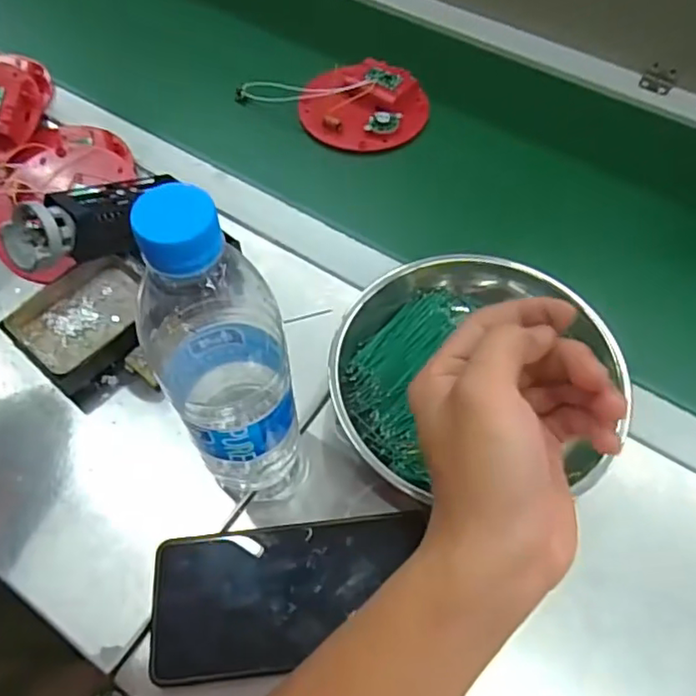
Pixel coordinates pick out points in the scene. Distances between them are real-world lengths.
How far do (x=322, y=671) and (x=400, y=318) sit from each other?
245 mm

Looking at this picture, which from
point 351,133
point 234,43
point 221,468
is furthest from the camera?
point 234,43

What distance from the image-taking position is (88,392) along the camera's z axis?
0.424m

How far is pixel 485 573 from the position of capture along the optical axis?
0.792 feet

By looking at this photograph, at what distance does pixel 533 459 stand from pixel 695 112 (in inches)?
20.95

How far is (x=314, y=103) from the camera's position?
1.935 ft

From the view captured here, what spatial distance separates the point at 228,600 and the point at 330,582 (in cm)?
5.9

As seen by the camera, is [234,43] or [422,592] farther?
[234,43]

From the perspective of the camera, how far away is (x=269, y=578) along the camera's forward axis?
351mm

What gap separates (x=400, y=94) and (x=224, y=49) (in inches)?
15.05

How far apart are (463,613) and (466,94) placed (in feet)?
2.257

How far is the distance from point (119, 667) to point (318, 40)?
0.779 metres

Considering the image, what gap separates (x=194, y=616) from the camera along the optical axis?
338 millimetres

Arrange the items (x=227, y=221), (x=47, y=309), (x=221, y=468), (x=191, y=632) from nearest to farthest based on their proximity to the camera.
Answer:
(x=191, y=632) < (x=221, y=468) < (x=47, y=309) < (x=227, y=221)

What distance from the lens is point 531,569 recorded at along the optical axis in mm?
248

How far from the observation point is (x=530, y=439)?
0.244 m

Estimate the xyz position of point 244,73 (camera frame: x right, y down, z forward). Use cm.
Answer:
(-14.4, -38.3, 84.4)

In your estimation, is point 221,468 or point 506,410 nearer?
point 506,410

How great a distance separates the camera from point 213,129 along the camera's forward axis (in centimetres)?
86.6

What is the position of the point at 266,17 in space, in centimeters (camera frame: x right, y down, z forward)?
(-11.2, -45.4, 83.1)

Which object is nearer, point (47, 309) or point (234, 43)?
point (47, 309)

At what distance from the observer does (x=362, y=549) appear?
0.358 meters

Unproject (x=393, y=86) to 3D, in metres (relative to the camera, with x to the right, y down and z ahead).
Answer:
(0.044, -0.251, 0.579)
